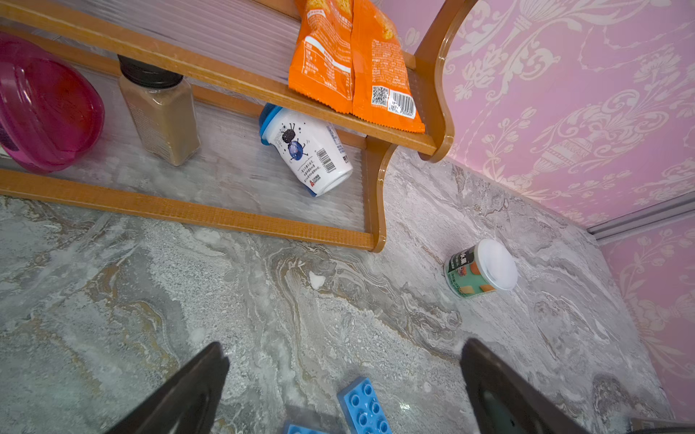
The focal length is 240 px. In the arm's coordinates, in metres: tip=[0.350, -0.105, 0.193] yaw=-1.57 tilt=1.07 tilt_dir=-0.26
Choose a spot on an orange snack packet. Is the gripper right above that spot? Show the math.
Orange snack packet: pixel (322, 77)
Going straight down, the gripper lands at: (265, 362)
Error right in the picture ≈ -0.015 m (measured parallel to the ground, though from here the point appears right of the landing spot)
Error up in the picture ≈ 0.171 m
Picture right, in the arm's axes = (cos(yaw), sin(yaw)) = (cos(-1.57), sin(-1.57)) = (0.001, -1.000)
Picture up, in the arm's axes = (-sin(yaw), cos(yaw)) = (1.000, 0.001)
Move = error right * picture right + error up * picture up = -0.015 * (0.001, -1.000) + 0.171 * (1.000, 0.001) = (0.171, 0.015) m
New position = tip + move = (0.350, -0.105) + (0.171, 0.015) = (0.521, -0.090) m
Distance to move = sqrt(0.171^2 + 0.015^2) = 0.172 m
Lined up (within 0.02 m)? 0.172 >= 0.02, so no
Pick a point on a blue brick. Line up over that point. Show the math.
Blue brick: pixel (363, 410)
Going straight down, the gripper lands at: (265, 362)
Error right in the picture ≈ 0.094 m
Error up in the picture ≈ -0.038 m
Picture right, in the arm's axes = (cos(yaw), sin(yaw)) = (cos(-1.57), sin(-1.57)) = (0.001, -1.000)
Picture up, in the arm's axes = (-sin(yaw), cos(yaw)) = (1.000, 0.001)
Move = error right * picture right + error up * picture up = 0.094 * (0.001, -1.000) + (-0.038) * (1.000, 0.001) = (-0.038, -0.094) m
New position = tip + move = (0.350, -0.105) + (-0.038, -0.094) = (0.312, -0.199) m
Distance to move = sqrt((-0.038)^2 + (-0.094)^2) = 0.101 m
Lined up before moving (within 0.02 m)? 0.101 >= 0.02, so no
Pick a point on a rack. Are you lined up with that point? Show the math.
Rack: pixel (63, 21)
Going straight down, the gripper lands at: (265, 362)
Error right in the picture ≈ -0.166 m
Error up in the picture ≈ 0.159 m
Picture right, in the arm's axes = (cos(yaw), sin(yaw)) = (cos(-1.57), sin(-1.57)) = (0.001, -1.000)
Picture up, in the arm's axes = (-sin(yaw), cos(yaw)) = (1.000, 0.001)
Move = error right * picture right + error up * picture up = -0.166 * (0.001, -1.000) + 0.159 * (1.000, 0.001) = (0.159, 0.166) m
New position = tip + move = (0.350, -0.105) + (0.159, 0.166) = (0.509, 0.061) m
Distance to move = sqrt(0.159^2 + 0.166^2) = 0.230 m
Lined up (within 0.02 m)? 0.230 >= 0.02, so no
